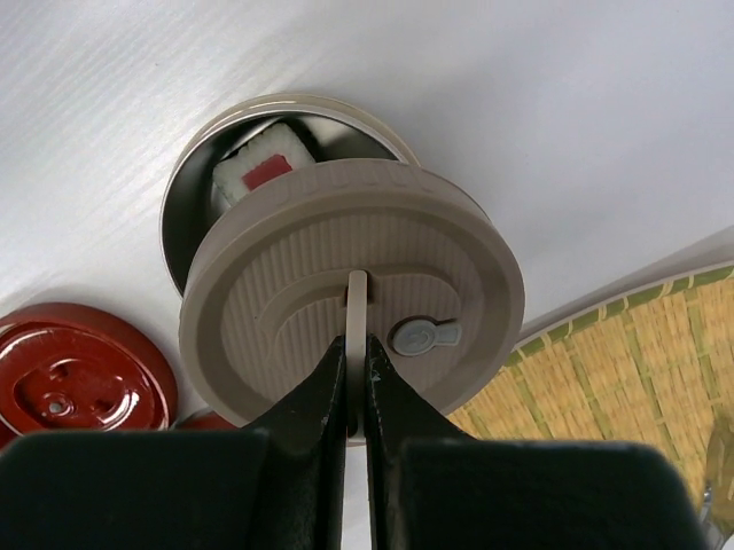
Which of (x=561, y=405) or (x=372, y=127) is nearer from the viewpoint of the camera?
(x=372, y=127)

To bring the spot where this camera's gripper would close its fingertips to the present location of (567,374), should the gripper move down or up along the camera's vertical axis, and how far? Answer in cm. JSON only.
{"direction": "down", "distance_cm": 3.7}

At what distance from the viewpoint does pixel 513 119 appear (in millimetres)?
211

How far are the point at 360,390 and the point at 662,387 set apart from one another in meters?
0.260

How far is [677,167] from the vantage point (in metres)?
0.223

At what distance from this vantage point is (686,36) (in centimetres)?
19.8

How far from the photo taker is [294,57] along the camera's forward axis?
198mm

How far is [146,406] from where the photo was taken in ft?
0.863

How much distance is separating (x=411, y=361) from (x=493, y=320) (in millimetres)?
32

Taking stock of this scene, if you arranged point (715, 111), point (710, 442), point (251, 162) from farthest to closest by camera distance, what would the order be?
1. point (710, 442)
2. point (715, 111)
3. point (251, 162)

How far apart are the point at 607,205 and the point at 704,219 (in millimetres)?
55

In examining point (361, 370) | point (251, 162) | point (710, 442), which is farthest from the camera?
point (710, 442)

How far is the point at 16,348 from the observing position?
0.246 m

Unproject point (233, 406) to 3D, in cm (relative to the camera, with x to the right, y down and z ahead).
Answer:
(-4.8, 4.5, 16.0)

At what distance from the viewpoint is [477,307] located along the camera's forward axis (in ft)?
0.502

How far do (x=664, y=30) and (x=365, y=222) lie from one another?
0.576 feet

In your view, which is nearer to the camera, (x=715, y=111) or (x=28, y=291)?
(x=715, y=111)

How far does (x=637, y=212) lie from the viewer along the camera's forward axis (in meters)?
0.232

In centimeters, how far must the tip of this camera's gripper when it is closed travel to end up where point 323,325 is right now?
1.2

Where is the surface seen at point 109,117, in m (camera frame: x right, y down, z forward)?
(-0.119, -0.075, 0.206)

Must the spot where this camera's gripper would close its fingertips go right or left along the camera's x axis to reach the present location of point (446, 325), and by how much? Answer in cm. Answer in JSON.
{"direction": "right", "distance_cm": 3.0}

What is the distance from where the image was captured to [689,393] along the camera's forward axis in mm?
277

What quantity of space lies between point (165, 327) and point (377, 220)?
175 mm

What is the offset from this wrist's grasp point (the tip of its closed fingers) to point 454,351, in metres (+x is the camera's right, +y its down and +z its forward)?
(0.035, 0.006, 0.012)

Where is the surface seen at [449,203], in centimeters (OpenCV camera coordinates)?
(2.3, -2.1, 12.7)

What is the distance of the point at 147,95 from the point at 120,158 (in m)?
0.033

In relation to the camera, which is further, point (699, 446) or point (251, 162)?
point (699, 446)
